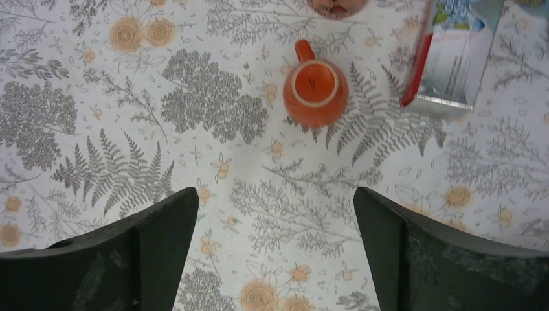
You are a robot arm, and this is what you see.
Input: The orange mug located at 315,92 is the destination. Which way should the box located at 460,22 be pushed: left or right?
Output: left
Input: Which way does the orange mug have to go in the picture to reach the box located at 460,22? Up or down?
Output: up
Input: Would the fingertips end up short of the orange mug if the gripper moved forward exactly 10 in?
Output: no
